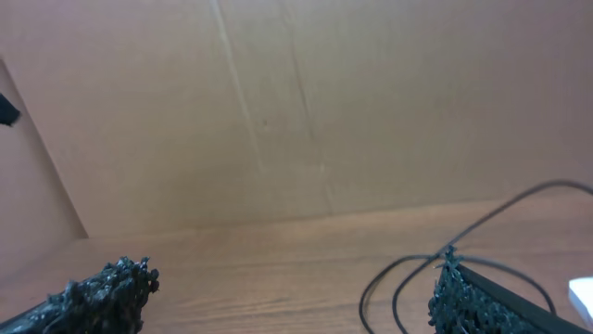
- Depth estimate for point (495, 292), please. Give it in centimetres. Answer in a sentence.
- The z-distance from the camera to point (495, 292) is 7.0 centimetres.
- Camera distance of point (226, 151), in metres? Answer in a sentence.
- The estimated depth of point (226, 151) from the camera is 0.716 metres.
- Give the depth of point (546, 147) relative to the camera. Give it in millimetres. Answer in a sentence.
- The z-distance from the camera to point (546, 147) is 528 millimetres.
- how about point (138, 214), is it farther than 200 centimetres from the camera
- No
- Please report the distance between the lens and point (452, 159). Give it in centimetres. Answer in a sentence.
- Along the camera's viewing axis, point (452, 159) is 57.8 centimetres out.
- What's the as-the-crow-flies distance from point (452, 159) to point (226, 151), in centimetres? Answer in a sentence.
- The distance of point (452, 159) from point (226, 151) is about 48.7 centimetres.
